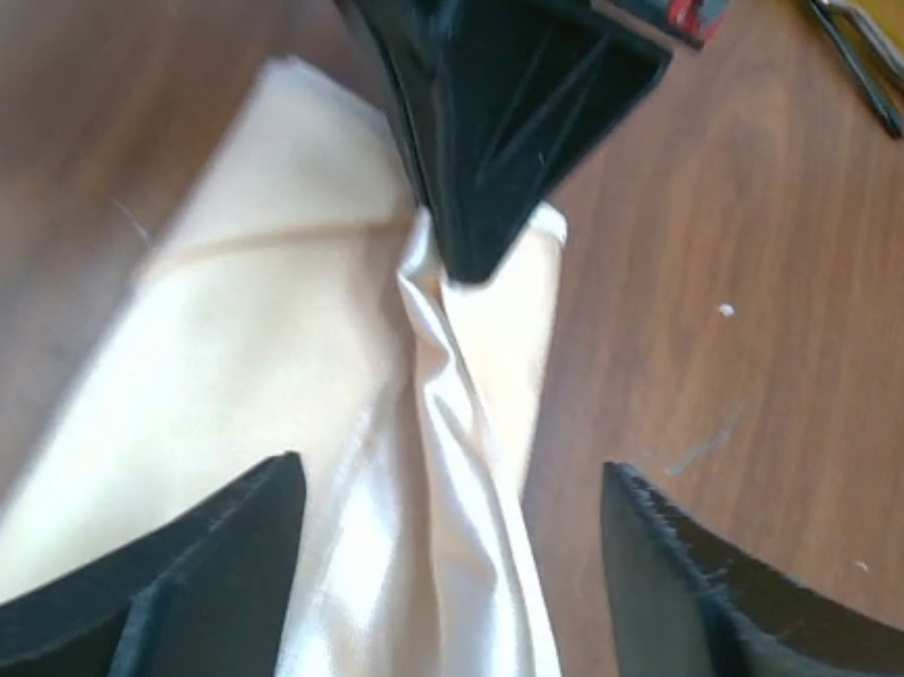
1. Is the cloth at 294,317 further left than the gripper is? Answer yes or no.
yes
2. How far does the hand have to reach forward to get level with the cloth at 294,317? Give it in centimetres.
8.0
